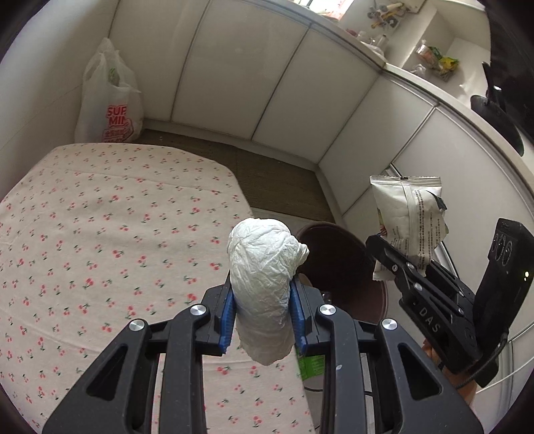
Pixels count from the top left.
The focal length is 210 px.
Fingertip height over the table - 165 mm.
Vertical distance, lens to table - 277 mm.
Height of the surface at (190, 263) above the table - 0 mm.
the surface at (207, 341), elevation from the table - 198 mm.
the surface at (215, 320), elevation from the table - 194 mm.
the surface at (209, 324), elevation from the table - 193 mm.
